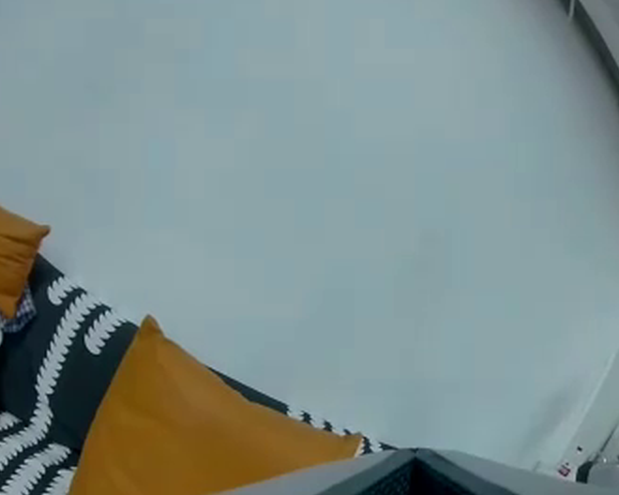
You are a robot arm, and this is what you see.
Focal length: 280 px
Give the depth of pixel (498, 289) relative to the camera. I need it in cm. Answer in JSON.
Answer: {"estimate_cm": 79.0}
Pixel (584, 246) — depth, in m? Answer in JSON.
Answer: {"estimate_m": 0.880}
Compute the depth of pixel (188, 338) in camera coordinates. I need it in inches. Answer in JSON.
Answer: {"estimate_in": 25.8}
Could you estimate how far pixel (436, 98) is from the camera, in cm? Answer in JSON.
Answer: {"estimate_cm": 77.8}
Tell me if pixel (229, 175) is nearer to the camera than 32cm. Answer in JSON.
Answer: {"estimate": false}
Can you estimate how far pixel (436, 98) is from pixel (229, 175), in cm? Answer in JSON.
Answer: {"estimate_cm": 61.4}
